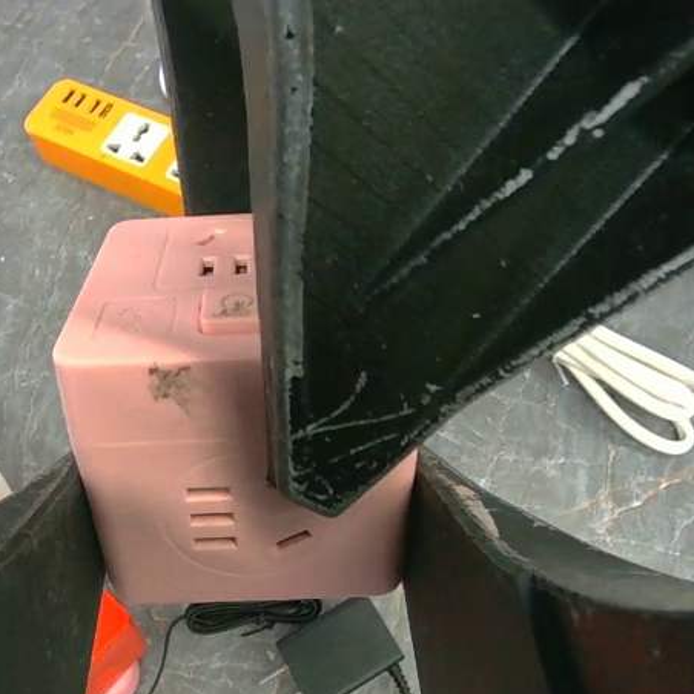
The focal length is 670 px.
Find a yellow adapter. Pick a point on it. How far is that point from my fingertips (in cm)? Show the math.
Where the fingertips would meet: pixel (253, 453), depth ≈ 14.9 cm
Yellow adapter: pixel (100, 137), depth ≈ 42.3 cm
Ahead = object depth − fingertip depth = 42.3 − 14.9 = 27.4 cm
Right of the fingertips ≈ -10.2 cm
Down from the fingertips ≈ -16.8 cm
Total distance = √(ahead² + right² + down²) = √(27.4² + (-10.2)² + (-16.8)²) = 33.7 cm
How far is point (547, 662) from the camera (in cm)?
6.9
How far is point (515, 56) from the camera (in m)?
0.066
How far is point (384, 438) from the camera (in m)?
0.093
